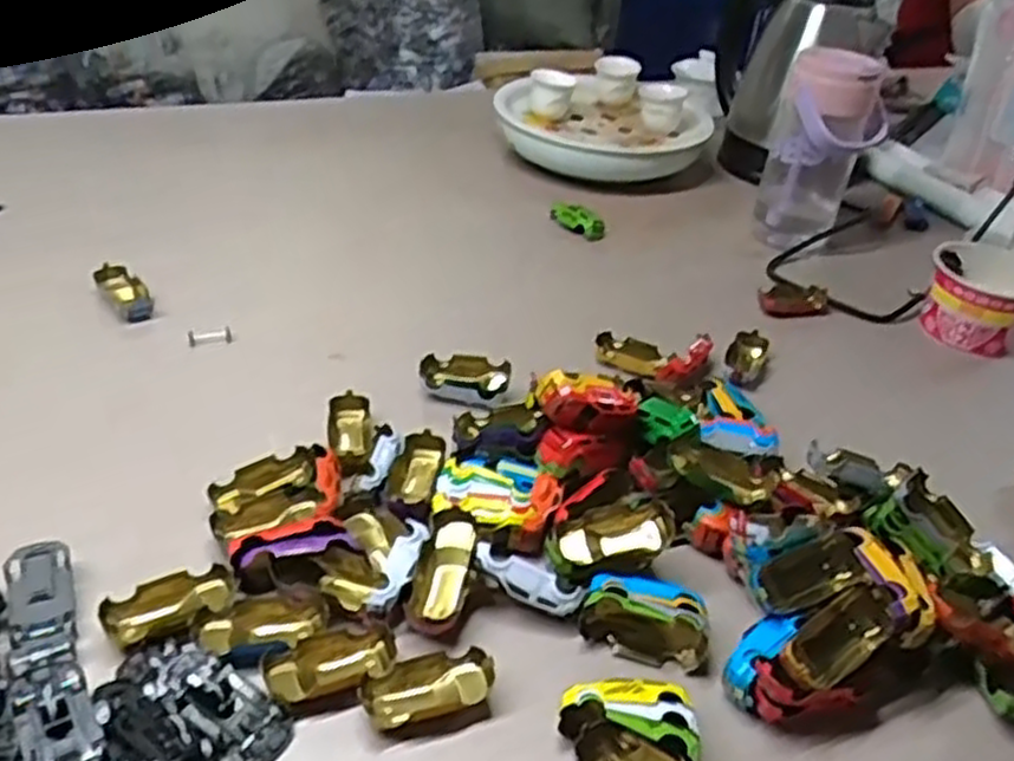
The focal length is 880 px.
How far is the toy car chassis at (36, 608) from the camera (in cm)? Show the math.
Endpoints: (37, 542), (43, 666)
Real span ≈ 6.3 cm
Apparent span = √((43 - 37)² + (666 - 542)²) = 124 px
Distance from the camera = focal length · real span / apparent span = 880 · 6.3 / 124 = 44.7 cm
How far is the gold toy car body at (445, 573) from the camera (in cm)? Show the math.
Endpoints: (464, 512), (425, 635)
Real span ≈ 7.1 cm
Apparent span = √((464 - 425)² + (635 - 512)²) = 129 px
Distance from the camera = focal length · real span / apparent span = 880 · 7.1 / 129 = 48.4 cm
